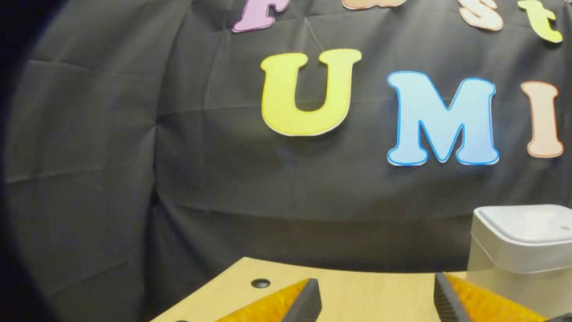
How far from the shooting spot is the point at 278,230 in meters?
0.85

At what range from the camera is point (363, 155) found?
73.3 centimetres

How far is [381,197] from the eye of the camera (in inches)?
27.83

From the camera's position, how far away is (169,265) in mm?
1054

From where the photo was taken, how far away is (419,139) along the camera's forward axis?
2.198 feet

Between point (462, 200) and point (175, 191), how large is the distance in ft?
3.73

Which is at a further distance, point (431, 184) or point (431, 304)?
point (431, 184)

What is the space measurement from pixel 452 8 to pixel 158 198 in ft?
5.11

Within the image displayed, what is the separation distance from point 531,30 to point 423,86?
1.988 ft

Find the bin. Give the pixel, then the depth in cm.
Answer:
[536, 258], 17.1 cm

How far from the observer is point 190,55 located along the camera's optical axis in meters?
1.08

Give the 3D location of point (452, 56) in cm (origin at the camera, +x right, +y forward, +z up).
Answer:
(51.6, 63.1, 41.6)

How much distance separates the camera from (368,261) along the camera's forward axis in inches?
28.31

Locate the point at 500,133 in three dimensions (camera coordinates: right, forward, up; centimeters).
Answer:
(66.1, 57.0, 11.6)

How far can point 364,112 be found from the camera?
73.8 cm

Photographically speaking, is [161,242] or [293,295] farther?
[161,242]

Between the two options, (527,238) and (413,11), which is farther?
(413,11)

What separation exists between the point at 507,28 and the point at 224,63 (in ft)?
3.76
